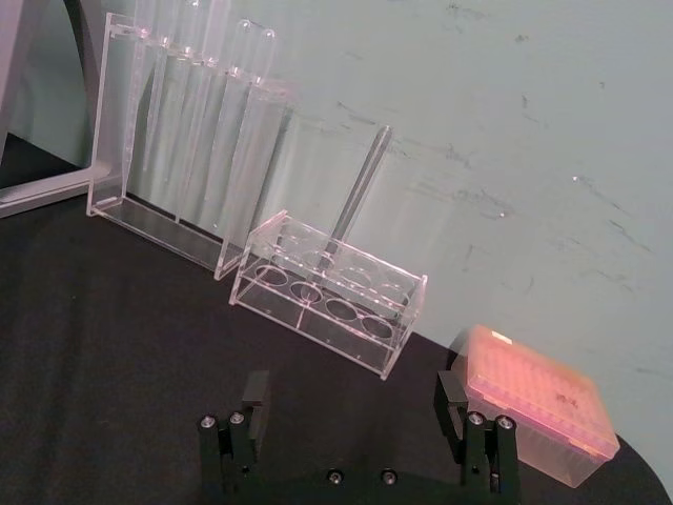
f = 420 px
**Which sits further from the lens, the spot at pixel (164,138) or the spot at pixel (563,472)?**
It's the spot at pixel (164,138).

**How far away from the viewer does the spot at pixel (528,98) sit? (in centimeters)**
33.1 cm from the camera.

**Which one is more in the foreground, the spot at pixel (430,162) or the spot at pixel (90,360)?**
I'd say the spot at pixel (90,360).

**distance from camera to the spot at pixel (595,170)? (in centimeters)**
Somewhere near 33.6 cm.

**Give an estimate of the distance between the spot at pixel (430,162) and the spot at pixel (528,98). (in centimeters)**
Around 9.2 cm, point to point.

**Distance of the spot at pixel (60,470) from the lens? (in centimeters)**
Close to 21.1 cm.

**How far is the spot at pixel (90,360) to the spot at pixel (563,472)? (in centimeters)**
It's about 36.5 cm.

